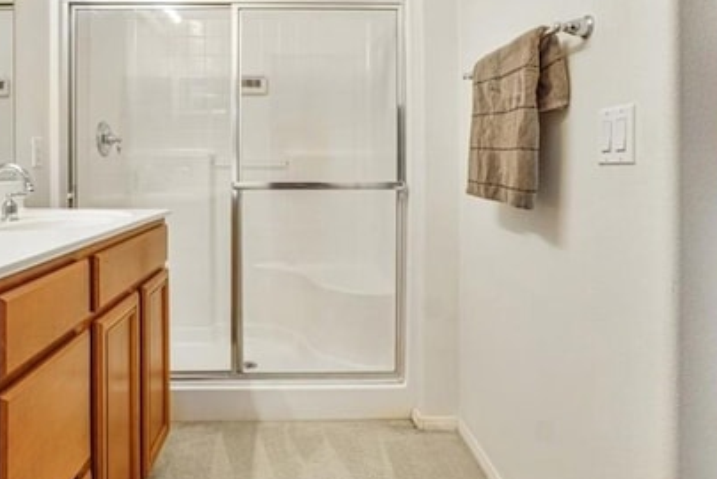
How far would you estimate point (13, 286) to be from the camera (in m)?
0.87

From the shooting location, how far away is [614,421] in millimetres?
1215

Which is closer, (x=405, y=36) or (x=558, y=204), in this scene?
(x=558, y=204)

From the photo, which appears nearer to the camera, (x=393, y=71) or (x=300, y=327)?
(x=393, y=71)

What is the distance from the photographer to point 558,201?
4.70ft

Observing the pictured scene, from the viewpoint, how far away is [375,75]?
106 inches

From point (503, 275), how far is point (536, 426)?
463mm

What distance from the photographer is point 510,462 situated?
1808mm

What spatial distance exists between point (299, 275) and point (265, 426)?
955mm

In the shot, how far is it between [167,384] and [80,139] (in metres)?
1.27

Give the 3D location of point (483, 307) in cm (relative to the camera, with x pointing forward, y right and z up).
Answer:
(201, 44, -24)

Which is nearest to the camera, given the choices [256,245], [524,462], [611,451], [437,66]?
[611,451]

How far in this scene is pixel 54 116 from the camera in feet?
7.22

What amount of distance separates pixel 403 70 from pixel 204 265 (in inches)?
62.3

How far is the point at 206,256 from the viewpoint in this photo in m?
3.07

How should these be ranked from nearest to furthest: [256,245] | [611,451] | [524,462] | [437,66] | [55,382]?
[55,382]
[611,451]
[524,462]
[437,66]
[256,245]

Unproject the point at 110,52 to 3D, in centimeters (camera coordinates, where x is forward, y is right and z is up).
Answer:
(257, -127, 96)

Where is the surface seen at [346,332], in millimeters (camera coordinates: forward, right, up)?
(2912, -72, -491)

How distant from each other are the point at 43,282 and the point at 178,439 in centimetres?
143

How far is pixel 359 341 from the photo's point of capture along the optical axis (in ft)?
9.24

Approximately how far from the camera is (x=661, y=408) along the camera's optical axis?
1.07 m

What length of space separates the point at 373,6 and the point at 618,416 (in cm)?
195

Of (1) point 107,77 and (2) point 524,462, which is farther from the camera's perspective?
(1) point 107,77
